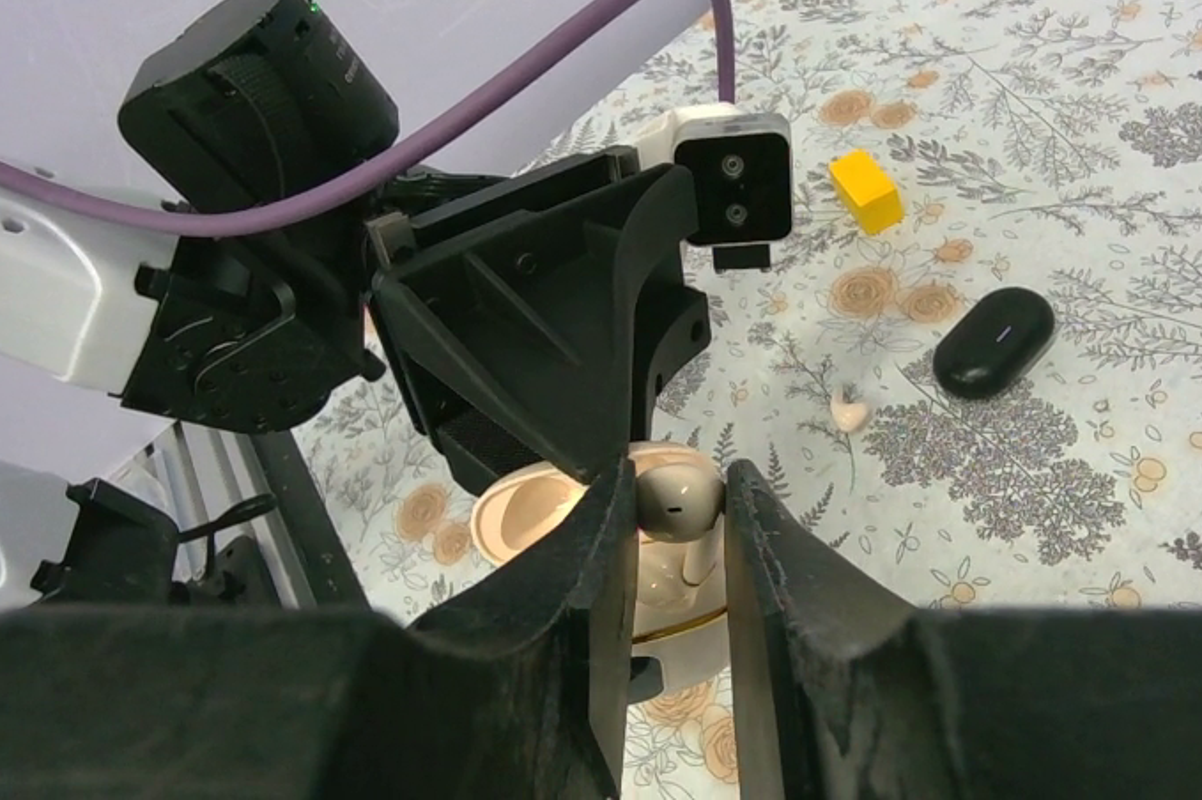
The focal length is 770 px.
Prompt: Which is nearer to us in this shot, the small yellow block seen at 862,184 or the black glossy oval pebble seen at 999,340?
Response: black glossy oval pebble

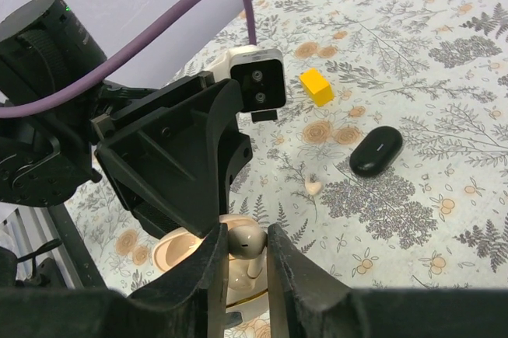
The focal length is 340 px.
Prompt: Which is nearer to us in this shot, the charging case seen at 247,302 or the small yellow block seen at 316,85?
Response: charging case

